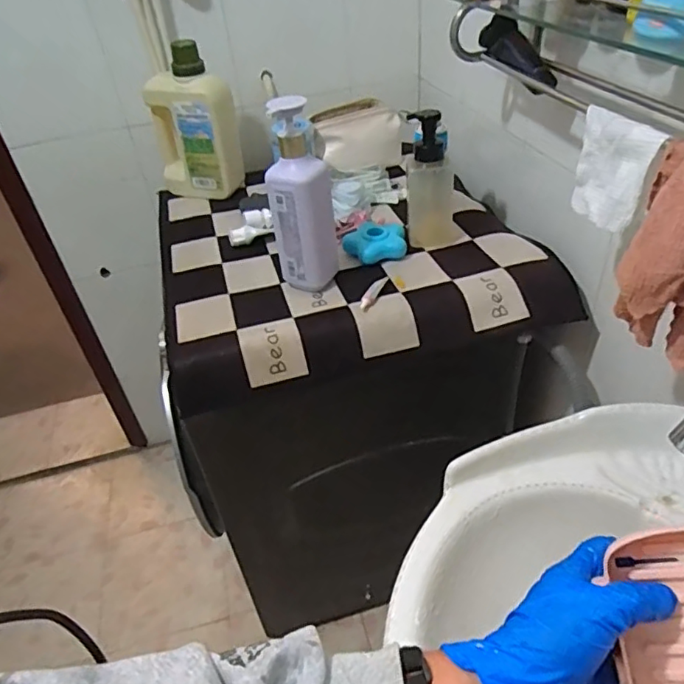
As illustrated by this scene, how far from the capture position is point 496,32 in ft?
2.526

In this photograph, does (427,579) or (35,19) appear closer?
(427,579)

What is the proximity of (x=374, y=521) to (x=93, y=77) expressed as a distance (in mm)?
994

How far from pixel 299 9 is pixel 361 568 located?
43.63 inches

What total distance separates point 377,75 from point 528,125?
0.445m

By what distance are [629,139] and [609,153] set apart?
3.1 cm

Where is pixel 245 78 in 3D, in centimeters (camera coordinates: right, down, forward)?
(-19.9, -54.4, 114.1)

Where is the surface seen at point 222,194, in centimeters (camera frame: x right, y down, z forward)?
(-23.1, -28.4, 106.8)

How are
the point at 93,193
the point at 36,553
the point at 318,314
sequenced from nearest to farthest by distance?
1. the point at 318,314
2. the point at 93,193
3. the point at 36,553

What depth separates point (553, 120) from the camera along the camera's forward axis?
2.708ft

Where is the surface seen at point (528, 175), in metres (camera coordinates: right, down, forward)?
(0.345, -0.309, 1.022)

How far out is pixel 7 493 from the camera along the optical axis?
1.540 metres

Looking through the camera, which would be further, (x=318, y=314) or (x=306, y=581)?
(x=306, y=581)

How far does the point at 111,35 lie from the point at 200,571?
3.941 ft

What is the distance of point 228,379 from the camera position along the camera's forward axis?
2.502 feet

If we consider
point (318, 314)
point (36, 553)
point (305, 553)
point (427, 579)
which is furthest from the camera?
point (36, 553)

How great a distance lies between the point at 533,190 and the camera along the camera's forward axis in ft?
3.339

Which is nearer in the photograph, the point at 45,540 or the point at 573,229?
the point at 573,229

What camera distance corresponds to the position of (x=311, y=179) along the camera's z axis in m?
0.725

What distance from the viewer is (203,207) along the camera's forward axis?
1051 millimetres

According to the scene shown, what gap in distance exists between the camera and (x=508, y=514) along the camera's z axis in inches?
24.32

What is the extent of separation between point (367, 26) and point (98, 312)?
91.7 centimetres

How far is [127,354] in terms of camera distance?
1.506 meters
